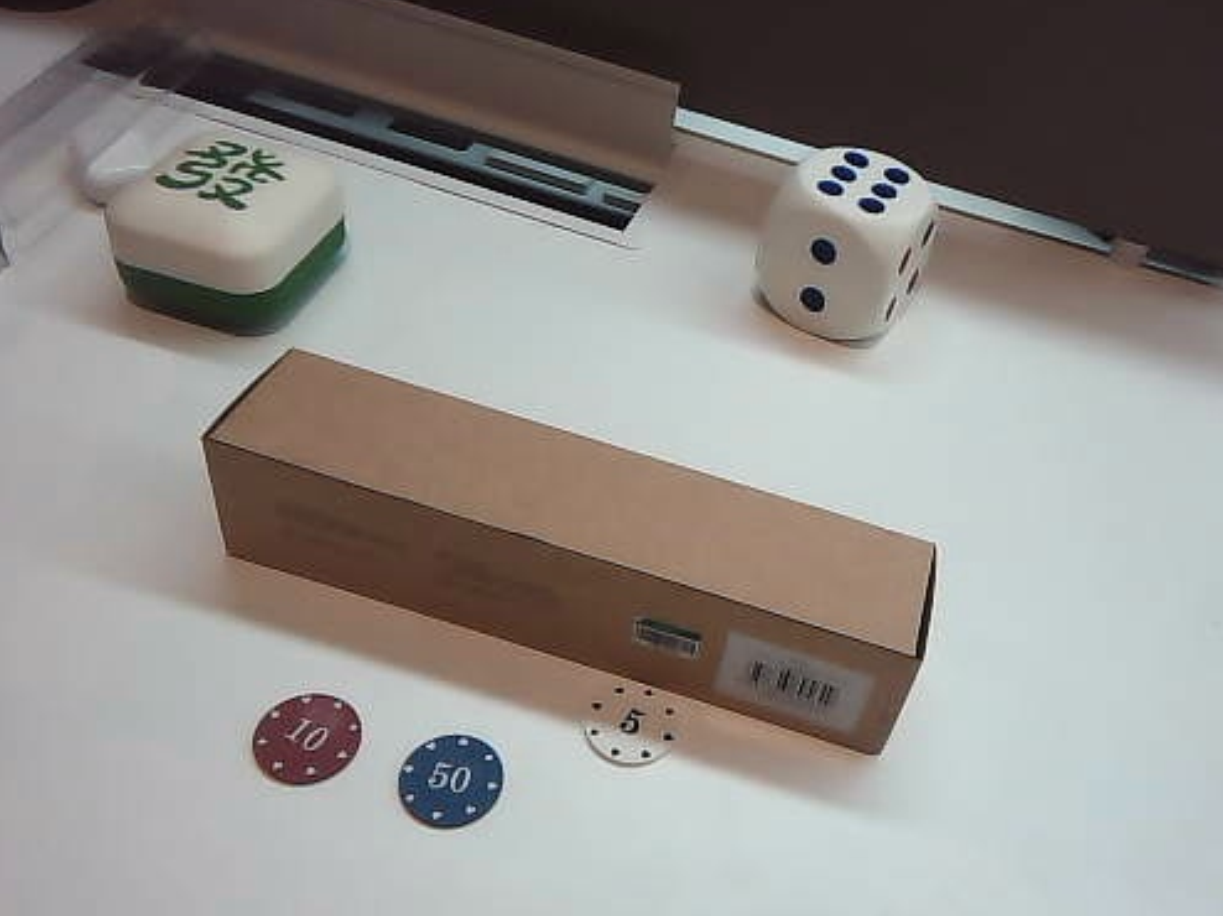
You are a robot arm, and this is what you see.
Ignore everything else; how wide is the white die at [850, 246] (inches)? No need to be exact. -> It's about 4 in across.
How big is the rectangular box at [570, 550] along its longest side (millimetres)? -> close to 290 mm
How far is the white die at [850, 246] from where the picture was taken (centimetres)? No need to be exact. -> Its depth is about 62 cm.
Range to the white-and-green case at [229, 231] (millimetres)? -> About 543 mm from the camera.
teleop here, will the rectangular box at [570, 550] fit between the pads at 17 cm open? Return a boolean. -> True
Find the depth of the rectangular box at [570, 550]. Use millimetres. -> I'd say 434 mm.
